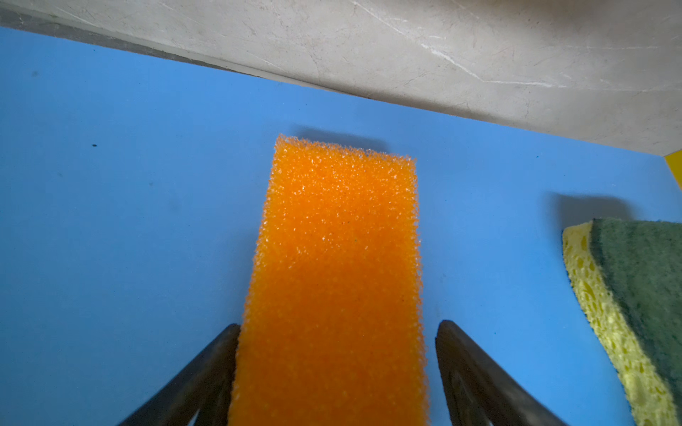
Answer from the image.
In gripper terms, how much left/right and up/down until the tool tip points at the orange sponge at pixel (339, 258)?
(A) 0.1 cm to the right, then 2.6 cm up
(B) 0.1 cm to the right, then 2.6 cm down
=> A
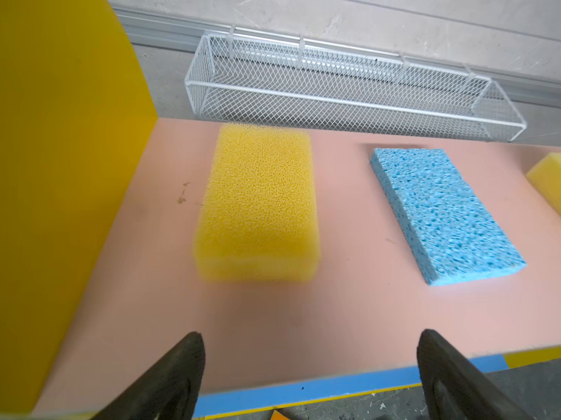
In gripper terms, how much left/right and up/down until the tool tip points at the thick coarse yellow sponge at pixel (257, 201)?
(A) 3.2 cm to the right, then 2.2 cm up
(B) 3.2 cm to the left, then 2.2 cm up
(C) 3.2 cm to the left, then 2.2 cm down
(D) 3.2 cm to the right, then 2.2 cm down
=> B
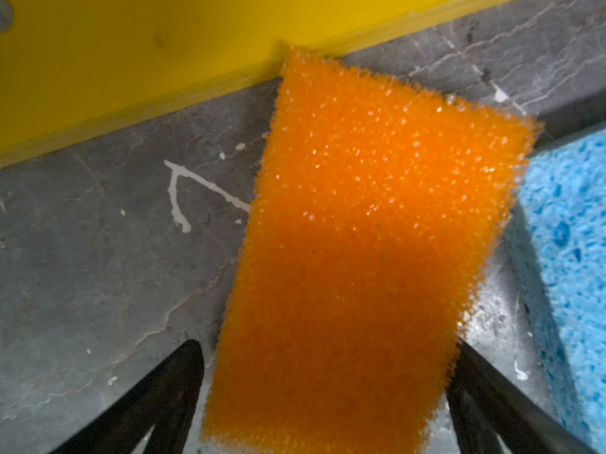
In gripper terms, how much left/right and up/down until the tool tip points at the orange scrub-topped sponge?
(A) 1.3 cm to the right, then 4.4 cm up
(B) 1.3 cm to the right, then 4.4 cm down
=> A
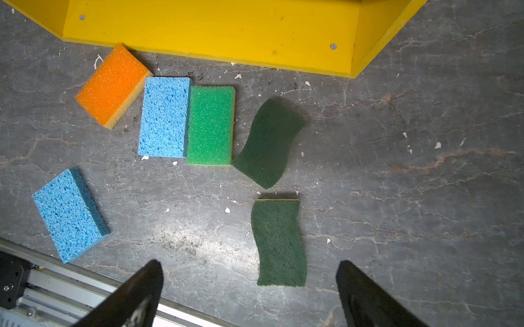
In gripper terms, how much left/right and up/down until the tool tip points at the orange sponge?
(A) 22.2 cm to the left, then 6.1 cm down
(B) 22.2 cm to the right, then 6.1 cm down
(C) 22.2 cm to the right, then 6.1 cm up
(D) 22.2 cm to the left, then 6.1 cm up
=> D
